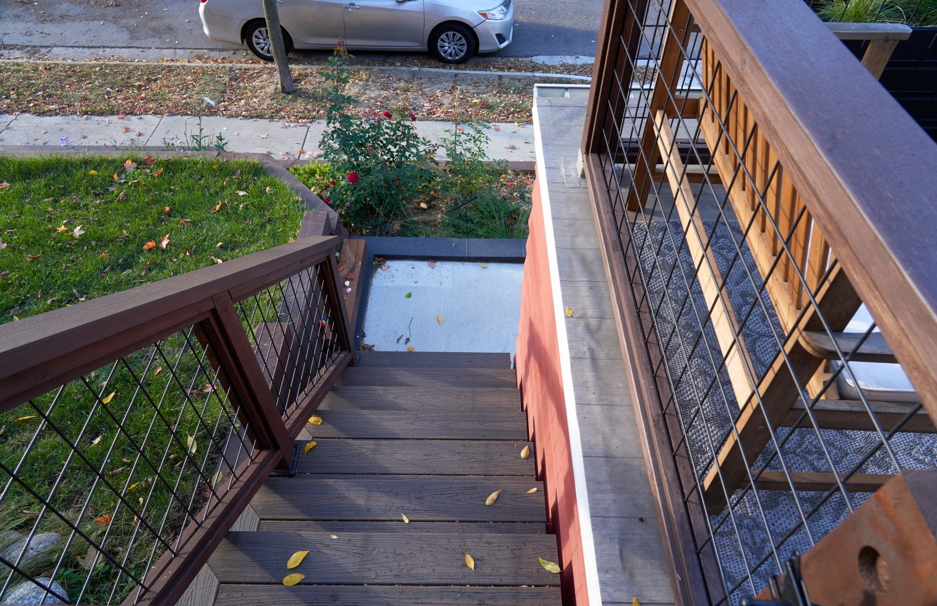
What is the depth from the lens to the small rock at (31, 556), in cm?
242.0
